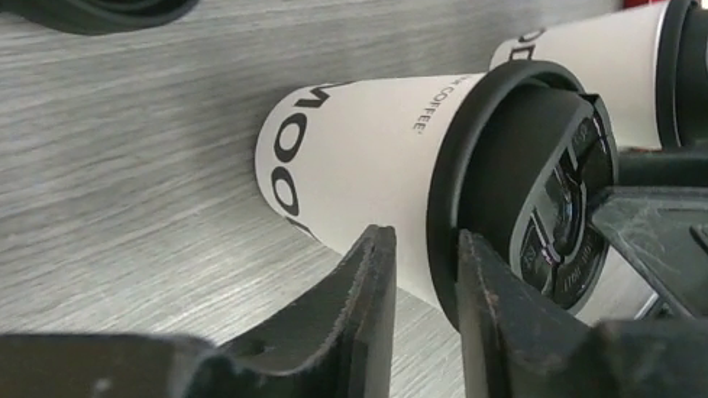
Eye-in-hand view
### How far should the end effector advance along its axis to be level with the cup @ x=655, y=60? Use meters.
Approximately 0.138 m.

### If I wanted my jaws lined up with the cup @ x=655, y=60, how far would I slide sideways? Use meters.
It comes to 0.111 m right.

### How far away from the fingertips is the black lid @ x=692, y=42? Use meters.
0.199 m in a straight line.

